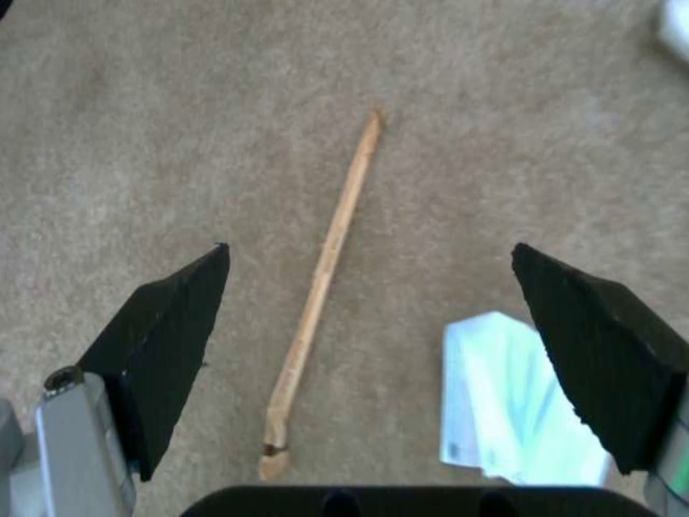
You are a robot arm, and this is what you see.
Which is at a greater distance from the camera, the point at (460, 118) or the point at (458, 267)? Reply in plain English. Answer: Comparing the point at (460, 118) with the point at (458, 267), the object at greater depth is the point at (460, 118).
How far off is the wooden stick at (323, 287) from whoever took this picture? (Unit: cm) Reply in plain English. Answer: The distance between the lens and the wooden stick at (323, 287) is 29.8cm.
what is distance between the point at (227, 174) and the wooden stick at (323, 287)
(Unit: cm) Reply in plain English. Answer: The distance from the point at (227, 174) to the wooden stick at (323, 287) is 14.9cm.
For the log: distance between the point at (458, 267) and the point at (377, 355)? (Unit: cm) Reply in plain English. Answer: Straight-line distance, the point at (458, 267) to the point at (377, 355): 9.4cm.
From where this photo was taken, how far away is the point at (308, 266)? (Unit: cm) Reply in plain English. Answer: The distance between the lens and the point at (308, 266) is 32.1cm.
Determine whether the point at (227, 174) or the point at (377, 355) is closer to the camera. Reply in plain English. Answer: Of the point at (227, 174) and the point at (377, 355), the shallower in depth is the point at (377, 355).
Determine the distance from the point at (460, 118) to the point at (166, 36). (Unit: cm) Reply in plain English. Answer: The distance separating the point at (460, 118) and the point at (166, 36) is roughly 36.1cm.
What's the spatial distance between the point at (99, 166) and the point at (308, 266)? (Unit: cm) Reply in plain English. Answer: From the point at (99, 166) to the point at (308, 266) it is 25.7cm.
